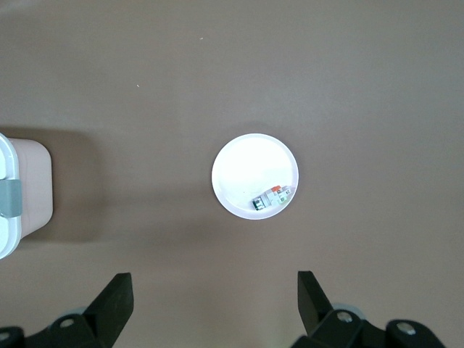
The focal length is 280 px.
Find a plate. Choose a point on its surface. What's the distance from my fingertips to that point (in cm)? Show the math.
Where the fingertips would meet: at (215, 277), depth ≈ 16.4 cm
Plate: at (239, 166), depth ≈ 61.1 cm
Forward = object depth − fingertip depth = 61.1 − 16.4 = 44.7 cm
Right of the fingertips ≈ 2.3 cm
Down from the fingertips ≈ -7.9 cm
Distance = √(forward² + right² + down²) = √(44.7² + 2.3² + (-7.9)²) = 45.5 cm
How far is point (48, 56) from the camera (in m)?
0.598
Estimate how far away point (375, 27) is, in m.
0.576
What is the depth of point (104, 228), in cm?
63.9
